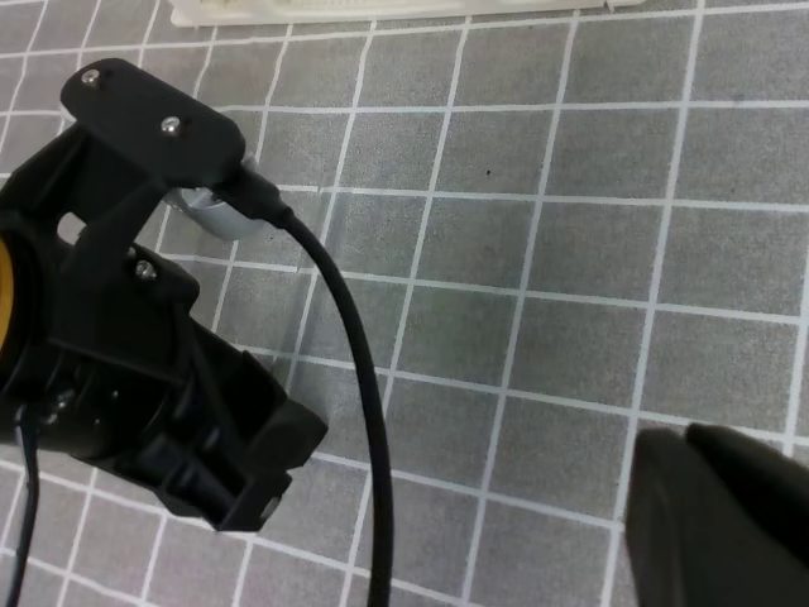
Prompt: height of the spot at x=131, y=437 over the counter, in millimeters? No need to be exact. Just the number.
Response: 99

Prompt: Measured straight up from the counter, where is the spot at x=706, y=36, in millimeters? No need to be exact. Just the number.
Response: 0

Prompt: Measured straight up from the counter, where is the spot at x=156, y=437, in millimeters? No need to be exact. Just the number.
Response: 92

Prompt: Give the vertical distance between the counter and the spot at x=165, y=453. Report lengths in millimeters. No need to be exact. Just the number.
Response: 87

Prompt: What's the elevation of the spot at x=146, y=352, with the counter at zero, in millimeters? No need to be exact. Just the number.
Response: 114

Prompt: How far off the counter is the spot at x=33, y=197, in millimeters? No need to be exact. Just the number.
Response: 140

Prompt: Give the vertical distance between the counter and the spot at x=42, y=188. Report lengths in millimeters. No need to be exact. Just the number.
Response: 139

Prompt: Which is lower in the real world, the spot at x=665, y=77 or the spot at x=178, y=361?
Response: spot at x=665, y=77

